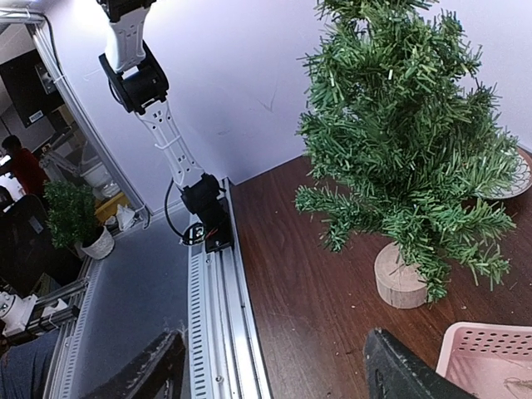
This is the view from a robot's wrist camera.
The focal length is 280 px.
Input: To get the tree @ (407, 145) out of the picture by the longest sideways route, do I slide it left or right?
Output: left
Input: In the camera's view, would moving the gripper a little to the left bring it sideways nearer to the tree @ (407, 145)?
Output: no
